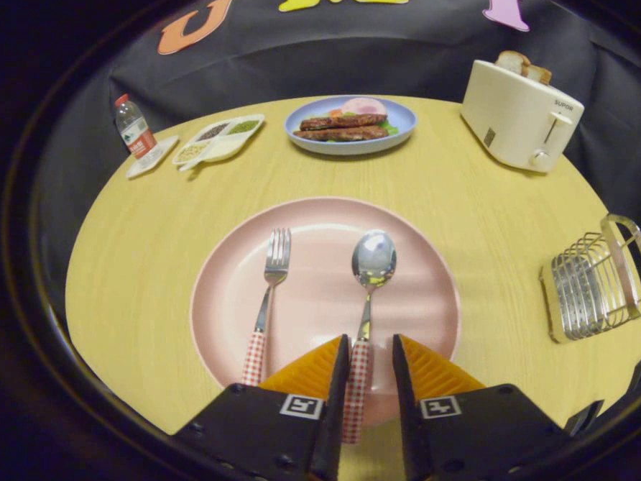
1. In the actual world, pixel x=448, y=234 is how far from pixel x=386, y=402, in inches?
~7.3 in
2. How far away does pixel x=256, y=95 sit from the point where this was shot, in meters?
~0.528 m
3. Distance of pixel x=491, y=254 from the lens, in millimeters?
~181 mm
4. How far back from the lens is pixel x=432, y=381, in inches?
~3.0 in
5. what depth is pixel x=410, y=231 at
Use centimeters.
~18.3 cm
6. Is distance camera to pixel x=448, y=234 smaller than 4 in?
no
